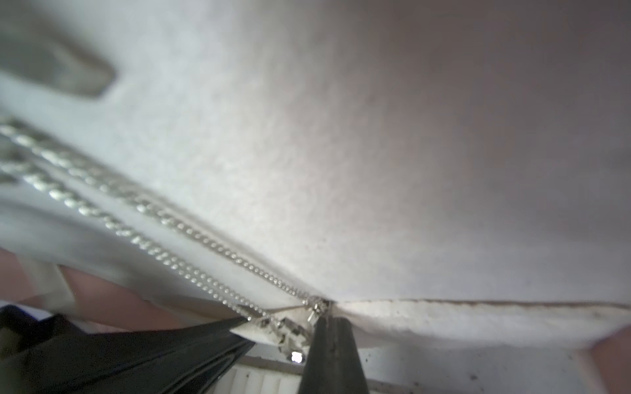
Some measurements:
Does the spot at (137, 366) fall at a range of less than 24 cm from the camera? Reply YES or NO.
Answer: YES
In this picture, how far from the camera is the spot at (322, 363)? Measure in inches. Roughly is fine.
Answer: ~3 in
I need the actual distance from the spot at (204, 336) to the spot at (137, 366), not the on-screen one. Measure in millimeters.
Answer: ~31 mm
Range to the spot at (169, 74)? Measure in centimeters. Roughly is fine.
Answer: ~4 cm
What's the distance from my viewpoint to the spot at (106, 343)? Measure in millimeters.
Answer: ~102 mm
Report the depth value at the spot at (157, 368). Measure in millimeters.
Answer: ~106 mm
